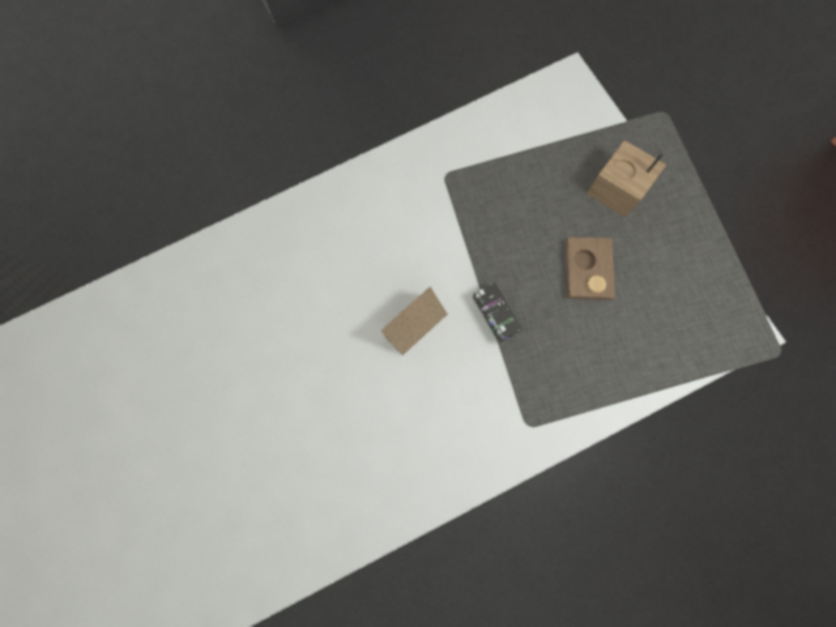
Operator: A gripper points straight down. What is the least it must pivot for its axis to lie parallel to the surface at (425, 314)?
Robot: roughly 32°
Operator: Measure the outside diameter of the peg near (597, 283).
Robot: roughly 2.4 cm
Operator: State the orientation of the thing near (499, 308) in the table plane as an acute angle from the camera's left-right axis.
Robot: roughly 63°
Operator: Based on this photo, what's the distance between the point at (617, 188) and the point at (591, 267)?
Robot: roughly 11.7 cm
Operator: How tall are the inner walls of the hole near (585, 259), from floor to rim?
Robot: roughly 1.3 cm
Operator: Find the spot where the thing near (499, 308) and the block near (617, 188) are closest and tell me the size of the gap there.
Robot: roughly 21.2 cm
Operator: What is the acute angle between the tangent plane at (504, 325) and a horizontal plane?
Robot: roughly 0°
